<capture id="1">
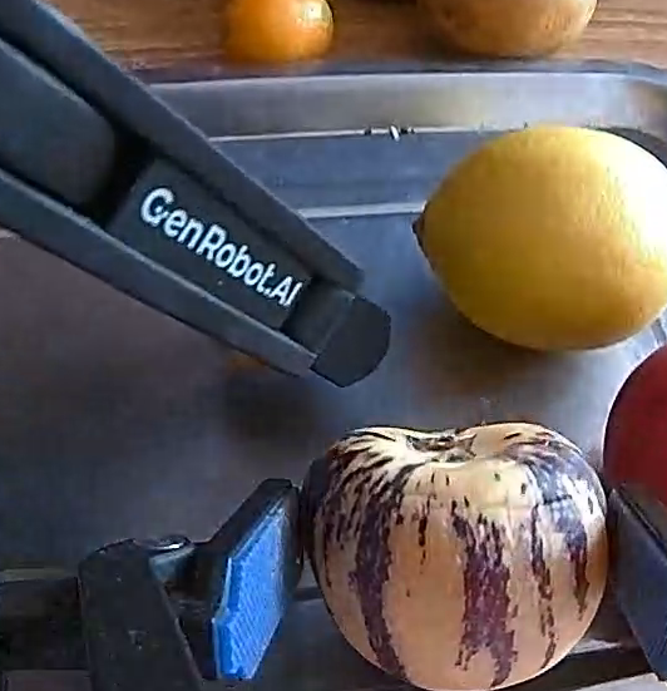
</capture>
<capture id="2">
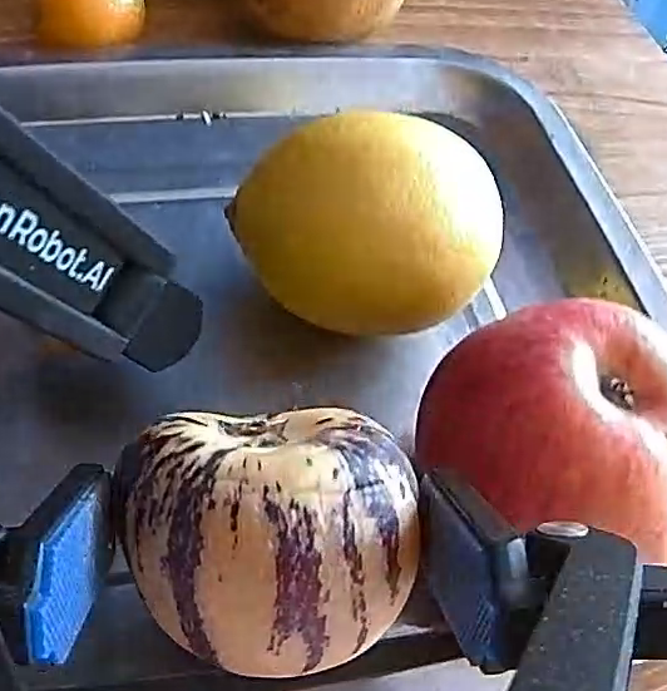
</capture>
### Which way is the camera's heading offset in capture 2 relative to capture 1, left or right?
Right

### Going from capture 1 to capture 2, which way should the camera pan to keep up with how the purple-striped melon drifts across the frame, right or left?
Left

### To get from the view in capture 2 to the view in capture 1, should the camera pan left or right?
Left

